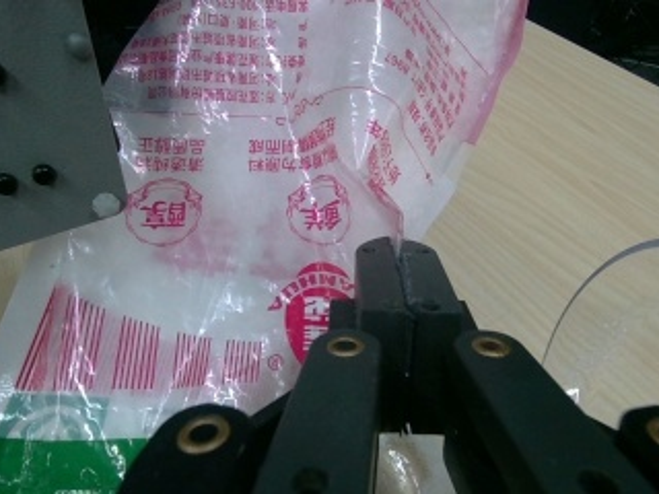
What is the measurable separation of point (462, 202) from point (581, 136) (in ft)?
0.464

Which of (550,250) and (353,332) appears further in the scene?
(550,250)

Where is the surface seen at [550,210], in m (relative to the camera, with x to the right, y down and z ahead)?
(0.163, -0.027, 0.320)

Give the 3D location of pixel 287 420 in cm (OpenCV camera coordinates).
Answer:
(-0.6, 2.4, 6.1)

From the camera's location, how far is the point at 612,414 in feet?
0.751

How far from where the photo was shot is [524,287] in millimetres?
280

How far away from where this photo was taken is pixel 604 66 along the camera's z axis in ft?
1.445

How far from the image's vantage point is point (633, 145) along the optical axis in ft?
1.195

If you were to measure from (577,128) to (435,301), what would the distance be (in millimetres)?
368

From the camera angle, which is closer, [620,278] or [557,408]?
[557,408]

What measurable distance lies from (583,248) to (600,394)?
105 millimetres

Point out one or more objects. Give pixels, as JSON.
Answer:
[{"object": "grey plate", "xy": [1, 124]}]

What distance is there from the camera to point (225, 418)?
6.5 cm

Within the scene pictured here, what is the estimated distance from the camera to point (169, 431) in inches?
2.48

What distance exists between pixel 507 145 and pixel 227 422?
36.1 centimetres

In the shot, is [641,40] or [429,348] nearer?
[429,348]

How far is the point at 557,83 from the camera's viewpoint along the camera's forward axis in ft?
1.386

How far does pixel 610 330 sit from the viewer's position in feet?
0.851
